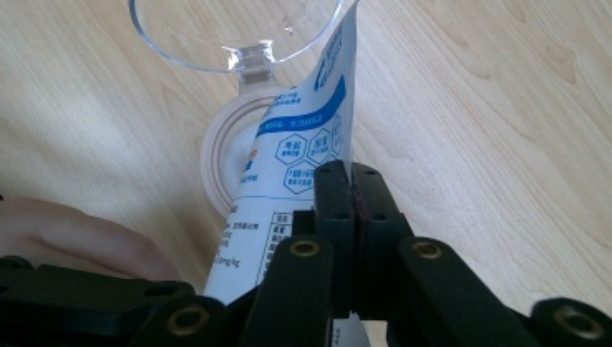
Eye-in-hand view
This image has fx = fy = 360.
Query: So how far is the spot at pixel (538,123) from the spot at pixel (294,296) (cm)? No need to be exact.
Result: 31cm.
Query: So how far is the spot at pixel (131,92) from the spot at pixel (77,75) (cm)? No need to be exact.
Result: 4cm.
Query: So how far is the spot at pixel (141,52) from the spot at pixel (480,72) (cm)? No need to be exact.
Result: 27cm.
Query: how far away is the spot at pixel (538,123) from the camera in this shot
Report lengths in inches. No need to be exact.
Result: 12in.
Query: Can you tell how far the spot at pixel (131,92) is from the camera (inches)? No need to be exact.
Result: 11in.
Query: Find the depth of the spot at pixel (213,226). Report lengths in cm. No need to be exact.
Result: 27cm.
